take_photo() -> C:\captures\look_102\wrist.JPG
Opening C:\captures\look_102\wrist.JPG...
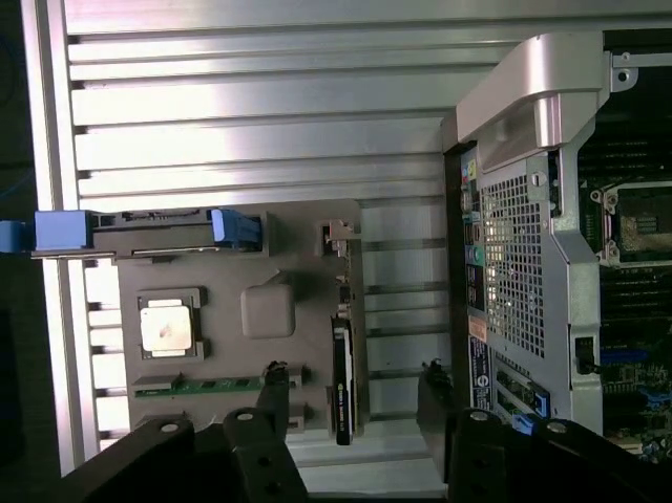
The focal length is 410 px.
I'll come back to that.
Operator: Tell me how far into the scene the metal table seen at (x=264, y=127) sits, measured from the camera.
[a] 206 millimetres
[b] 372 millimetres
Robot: [b] 372 millimetres
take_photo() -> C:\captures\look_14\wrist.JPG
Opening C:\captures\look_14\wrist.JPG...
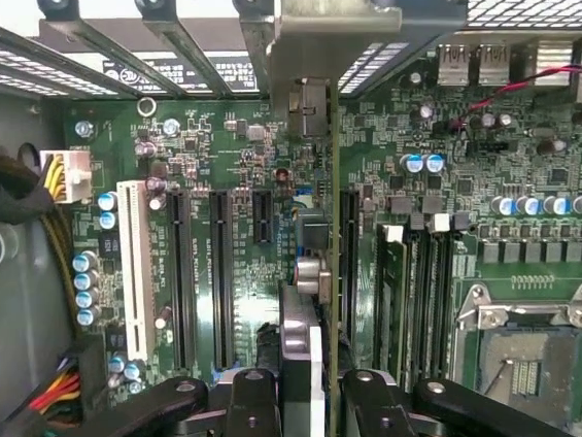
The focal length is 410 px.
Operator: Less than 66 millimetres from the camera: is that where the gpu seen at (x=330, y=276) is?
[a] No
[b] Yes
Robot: [a] No
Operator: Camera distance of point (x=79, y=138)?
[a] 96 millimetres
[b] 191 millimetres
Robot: [b] 191 millimetres
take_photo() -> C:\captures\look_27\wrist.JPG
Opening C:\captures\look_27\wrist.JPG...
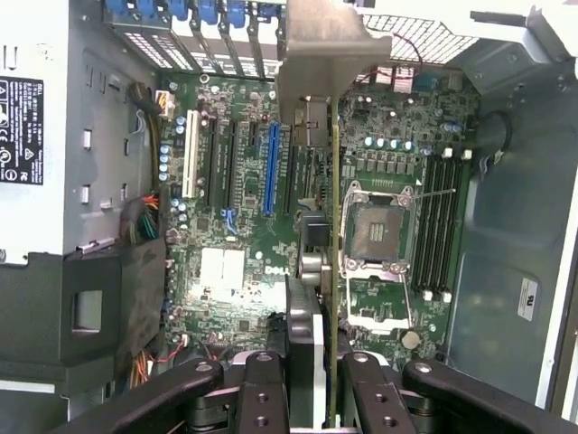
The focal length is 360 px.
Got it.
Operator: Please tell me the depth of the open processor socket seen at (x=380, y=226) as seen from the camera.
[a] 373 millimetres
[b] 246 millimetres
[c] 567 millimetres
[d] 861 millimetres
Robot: [a] 373 millimetres
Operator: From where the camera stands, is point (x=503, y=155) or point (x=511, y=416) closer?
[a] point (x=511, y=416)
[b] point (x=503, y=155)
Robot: [a] point (x=511, y=416)
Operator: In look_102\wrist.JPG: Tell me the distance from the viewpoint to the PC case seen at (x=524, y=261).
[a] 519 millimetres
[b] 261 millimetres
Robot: [b] 261 millimetres
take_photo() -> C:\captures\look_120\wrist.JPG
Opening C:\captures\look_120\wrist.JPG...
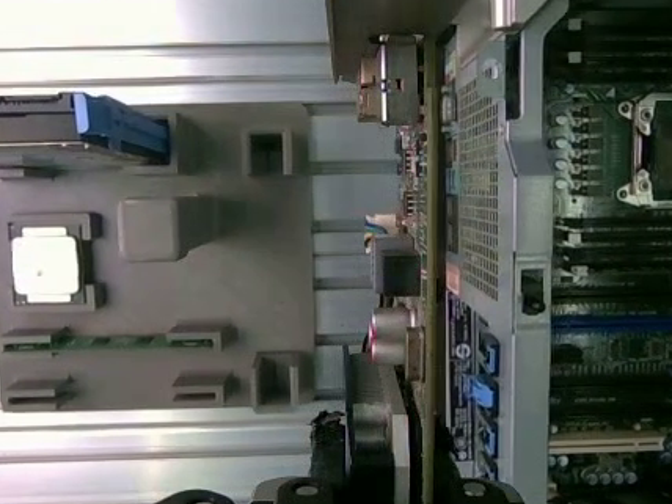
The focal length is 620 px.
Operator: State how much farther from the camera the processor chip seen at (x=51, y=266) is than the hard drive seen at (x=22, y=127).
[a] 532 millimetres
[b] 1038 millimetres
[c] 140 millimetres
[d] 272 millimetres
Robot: [c] 140 millimetres
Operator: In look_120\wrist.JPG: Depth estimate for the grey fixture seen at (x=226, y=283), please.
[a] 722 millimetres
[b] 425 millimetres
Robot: [b] 425 millimetres
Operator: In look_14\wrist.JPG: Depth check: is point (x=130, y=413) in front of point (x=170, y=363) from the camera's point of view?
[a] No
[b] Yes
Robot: [b] Yes
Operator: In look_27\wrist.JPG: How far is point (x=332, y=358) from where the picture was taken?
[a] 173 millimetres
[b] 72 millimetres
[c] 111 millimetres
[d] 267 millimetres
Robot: [c] 111 millimetres
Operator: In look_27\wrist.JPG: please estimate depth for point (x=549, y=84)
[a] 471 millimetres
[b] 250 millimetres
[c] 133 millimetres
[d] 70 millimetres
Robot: [b] 250 millimetres
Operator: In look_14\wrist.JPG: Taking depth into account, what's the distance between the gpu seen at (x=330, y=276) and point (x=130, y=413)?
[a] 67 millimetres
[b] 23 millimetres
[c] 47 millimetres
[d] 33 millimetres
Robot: [a] 67 millimetres
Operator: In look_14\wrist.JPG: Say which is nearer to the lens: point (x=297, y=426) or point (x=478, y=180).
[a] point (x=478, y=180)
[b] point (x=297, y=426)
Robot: [b] point (x=297, y=426)
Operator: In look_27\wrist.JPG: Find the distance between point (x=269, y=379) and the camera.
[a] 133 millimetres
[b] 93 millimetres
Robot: [b] 93 millimetres
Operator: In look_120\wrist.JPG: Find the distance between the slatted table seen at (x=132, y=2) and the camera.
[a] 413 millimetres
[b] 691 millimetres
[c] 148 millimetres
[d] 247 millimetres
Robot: [a] 413 millimetres
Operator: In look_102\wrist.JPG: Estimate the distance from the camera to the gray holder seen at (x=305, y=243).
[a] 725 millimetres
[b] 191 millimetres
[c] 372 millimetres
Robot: [c] 372 millimetres
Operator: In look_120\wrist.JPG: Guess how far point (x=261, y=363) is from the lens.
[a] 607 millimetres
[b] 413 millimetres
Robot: [b] 413 millimetres
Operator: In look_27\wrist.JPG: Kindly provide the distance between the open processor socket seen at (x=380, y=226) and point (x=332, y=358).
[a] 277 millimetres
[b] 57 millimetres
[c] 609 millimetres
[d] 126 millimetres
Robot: [a] 277 millimetres
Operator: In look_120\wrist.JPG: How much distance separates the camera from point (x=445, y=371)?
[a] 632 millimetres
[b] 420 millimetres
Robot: [b] 420 millimetres
